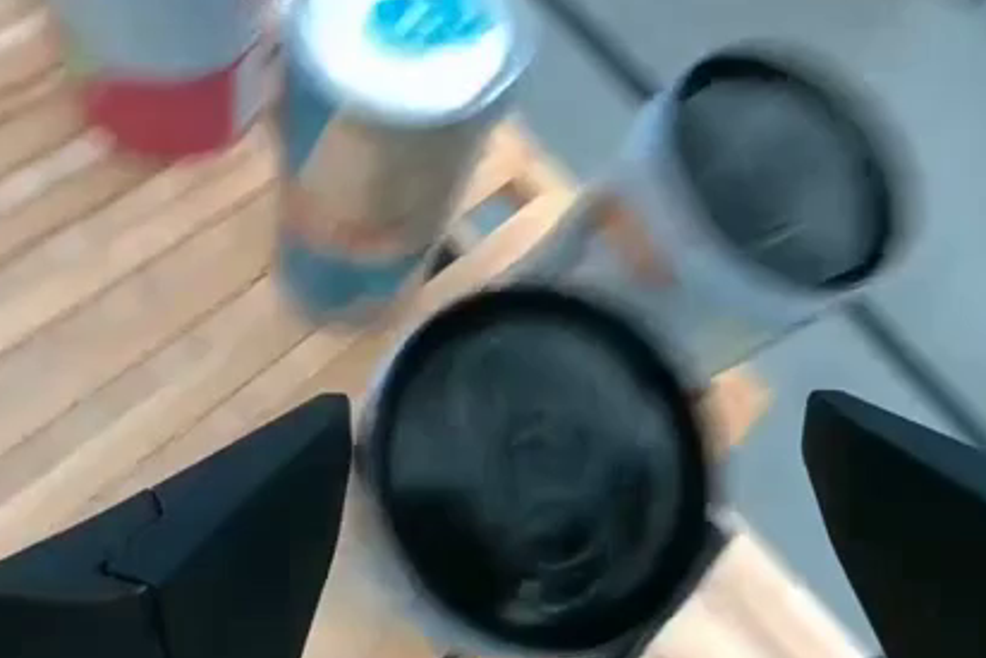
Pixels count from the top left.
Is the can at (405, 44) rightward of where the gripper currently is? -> no
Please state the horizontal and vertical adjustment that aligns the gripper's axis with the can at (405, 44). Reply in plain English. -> The sideways and vertical offset from the gripper's axis to the can at (405, 44) is 3.3 centimetres to the left and 4.6 centimetres up.
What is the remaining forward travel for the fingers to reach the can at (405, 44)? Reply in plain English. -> Ignoring sideways offset, the can at (405, 44) is ahead of the fingertips along the gripper's axis by 7.2 centimetres.
